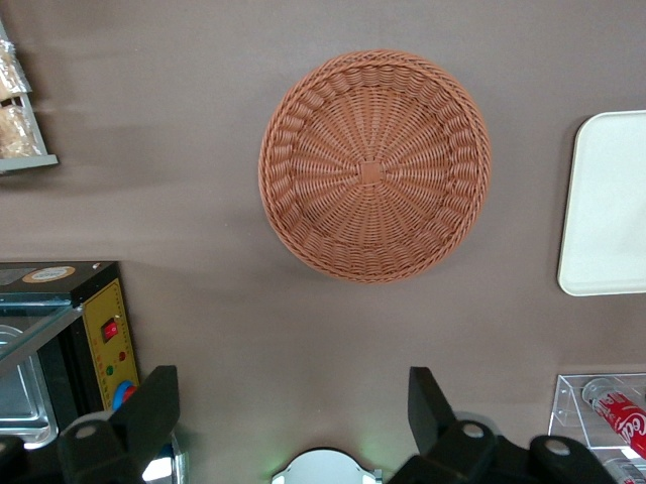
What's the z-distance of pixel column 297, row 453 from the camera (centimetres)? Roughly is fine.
About 70 cm.
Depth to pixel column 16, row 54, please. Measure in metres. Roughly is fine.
About 0.51 m.
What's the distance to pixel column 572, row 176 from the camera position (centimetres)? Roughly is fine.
About 55 cm.
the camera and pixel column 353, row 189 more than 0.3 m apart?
Yes.
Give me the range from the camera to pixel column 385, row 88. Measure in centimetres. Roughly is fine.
About 50 cm.
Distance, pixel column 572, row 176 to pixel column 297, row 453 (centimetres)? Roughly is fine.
About 63 cm.
